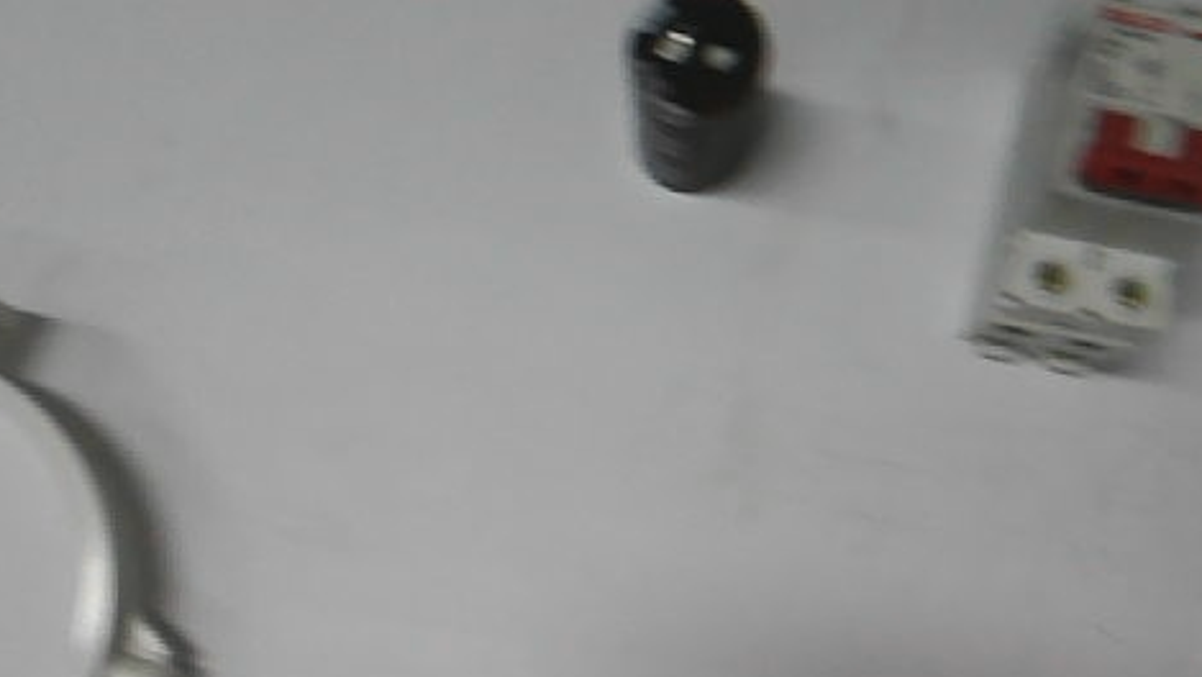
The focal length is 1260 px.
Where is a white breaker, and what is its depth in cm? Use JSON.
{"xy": [1123, 165], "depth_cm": 25.1}
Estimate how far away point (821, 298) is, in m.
0.315
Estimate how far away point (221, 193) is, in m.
0.308
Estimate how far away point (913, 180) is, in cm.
32.0
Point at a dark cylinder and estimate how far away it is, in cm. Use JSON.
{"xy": [695, 50], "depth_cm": 27.2}
